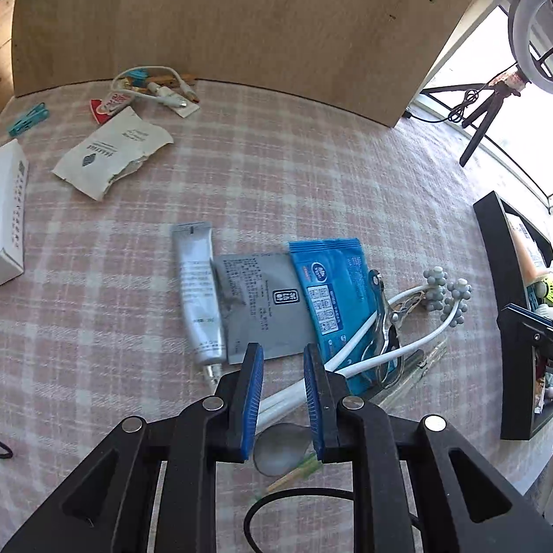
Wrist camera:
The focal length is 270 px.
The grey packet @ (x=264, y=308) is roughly 6 centimetres across.
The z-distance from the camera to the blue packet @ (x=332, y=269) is 20 centimetres.
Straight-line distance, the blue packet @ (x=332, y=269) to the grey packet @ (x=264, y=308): 6 centimetres.
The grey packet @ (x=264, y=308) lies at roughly 17 centimetres from the camera.
